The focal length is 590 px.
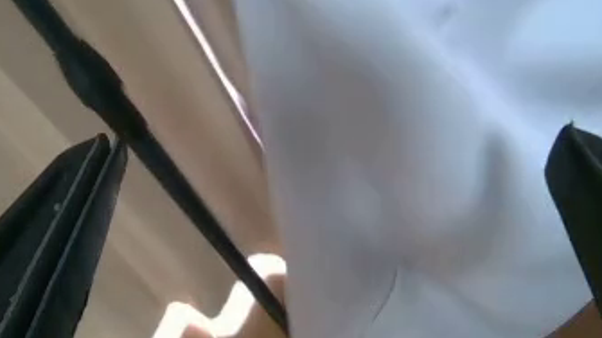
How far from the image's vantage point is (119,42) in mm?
631

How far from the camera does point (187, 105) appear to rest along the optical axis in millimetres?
720

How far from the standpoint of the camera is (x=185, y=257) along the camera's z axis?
0.906m

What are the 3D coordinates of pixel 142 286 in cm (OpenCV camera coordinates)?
(-24.5, 18.2, 90.0)

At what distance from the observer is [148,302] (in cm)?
93.6

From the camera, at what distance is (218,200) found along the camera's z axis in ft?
2.844

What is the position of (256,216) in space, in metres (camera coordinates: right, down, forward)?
(-0.070, 0.074, 0.918)

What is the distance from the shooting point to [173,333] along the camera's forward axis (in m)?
1.028

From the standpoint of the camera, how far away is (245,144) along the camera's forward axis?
32.05 inches

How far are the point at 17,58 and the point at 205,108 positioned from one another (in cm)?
22.4

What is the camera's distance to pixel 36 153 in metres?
0.661

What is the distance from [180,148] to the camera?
0.768 m

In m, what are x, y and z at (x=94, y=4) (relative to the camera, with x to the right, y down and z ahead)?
(-0.210, -0.168, 0.592)
